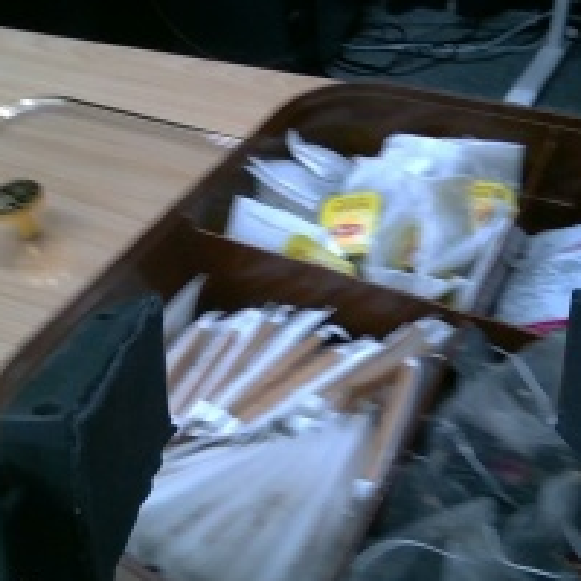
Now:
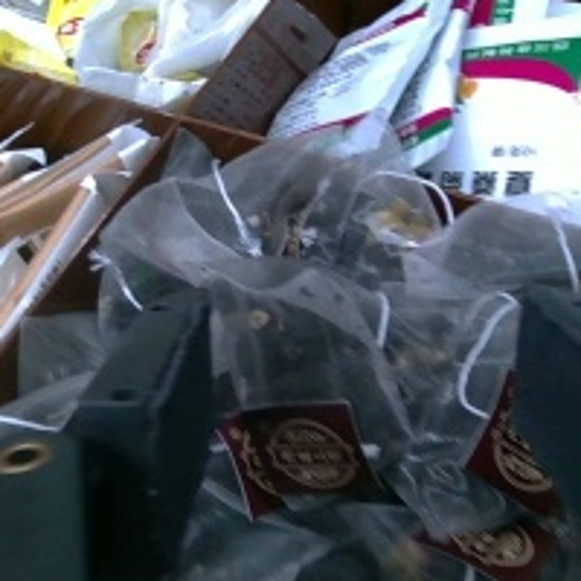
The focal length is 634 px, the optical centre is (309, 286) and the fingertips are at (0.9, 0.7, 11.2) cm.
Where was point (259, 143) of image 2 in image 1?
[535, 338]
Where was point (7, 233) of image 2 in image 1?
[355, 397]
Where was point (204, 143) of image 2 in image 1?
[485, 334]
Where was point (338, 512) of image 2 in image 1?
out of view
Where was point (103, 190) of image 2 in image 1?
[424, 369]
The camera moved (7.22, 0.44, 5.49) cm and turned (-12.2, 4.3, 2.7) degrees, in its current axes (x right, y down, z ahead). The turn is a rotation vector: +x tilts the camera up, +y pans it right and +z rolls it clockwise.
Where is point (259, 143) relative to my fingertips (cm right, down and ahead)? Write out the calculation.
Same point in image 1: (535, 338)
Lens distortion: small
Corrected for the turn = (535, 338) rotated by (12.2, -4.3, -2.7) degrees = (483, 193)
Parallax in x = 483 - 259 = 224 px
Pixels from centre = 483 - 309 = 174 px
Depth = (focal length · move right - pixels from centre · move ahead) / parallax = (634 · 7.22 - 174 · 5.49) / 224 = (4577.48 - 955.26) / 224 = 3622.22 / 224 = 16.2 cm
Right of the camera = (x - centre x) · depth / focal length = (259 - 309) · 16.2 / 634 = -1.3 cm
Down from the camera = (y - centre y) · depth / focal length = (143 - 286) · 16.2 / 634 = -3.7 cm
From the fingertips = (right, down, depth) - fingertips = (-1.3, -3.7, 16.2) - (0.9, 0.7, 11.2) = (-2.2, -4.4, 5.0) cm
Between the fingers? no
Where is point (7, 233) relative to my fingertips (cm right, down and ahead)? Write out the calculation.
Same point in image 1: (355, 397)
Lens distortion: small
Corrected for the turn = (355, 397) rotated by (12.2, -4.3, -2.7) degrees = (309, 260)
Parallax in x = 309 - 7 = 302 px
Pixels from centre = 309 - 309 = 0 px
Depth = (focal length · move right - pixels from centre · move ahead) / parallax = (634 · 7.22 - 0 · 5.49) / 302 = (4577.48 - 0) / 302 = 4577.48 / 302 = 15.2 cm
Right of the camera = (x - centre x) · depth / focal length = (7 - 309) · 15.2 / 634 = -7.2 cm
Down from the camera = (y - centre y) · depth / focal length = (233 - 286) · 15.2 / 634 = -1.3 cm
From the fingertips = (right, down, depth) - fingertips = (-7.2, -1.3, 15.2) - (0.9, 0.7, 11.2) = (-8.1, -2.0, 4.0) cm
Between the fingers? no
